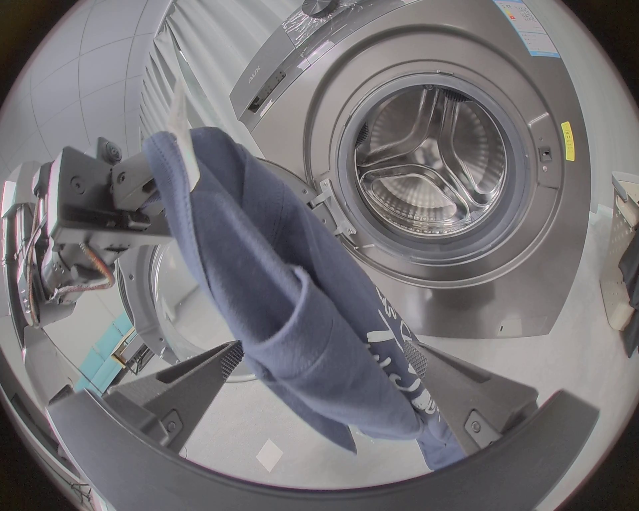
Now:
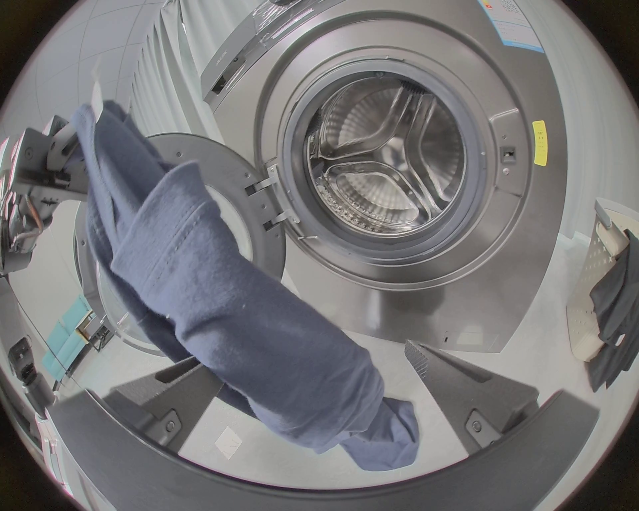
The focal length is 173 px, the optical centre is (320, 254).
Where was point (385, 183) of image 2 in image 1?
[419, 183]
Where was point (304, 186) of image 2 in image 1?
[357, 196]
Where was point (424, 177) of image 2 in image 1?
[459, 173]
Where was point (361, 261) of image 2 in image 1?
[419, 263]
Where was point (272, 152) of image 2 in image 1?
[324, 167]
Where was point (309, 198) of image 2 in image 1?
[362, 207]
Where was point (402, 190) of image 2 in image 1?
[439, 188]
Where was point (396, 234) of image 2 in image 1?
[447, 233]
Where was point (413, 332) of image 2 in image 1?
[465, 326]
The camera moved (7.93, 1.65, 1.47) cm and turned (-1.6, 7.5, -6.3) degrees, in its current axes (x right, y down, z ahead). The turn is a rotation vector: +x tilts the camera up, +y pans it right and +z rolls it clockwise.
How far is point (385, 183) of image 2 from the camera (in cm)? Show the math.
Match in image 1: (419, 183)
Lens distortion: too large to triangulate
Depth by eye ≈ 50.3 cm
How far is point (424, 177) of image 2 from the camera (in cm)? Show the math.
Match in image 1: (459, 173)
Lens distortion: too large to triangulate
Depth by eye ≈ 42.6 cm
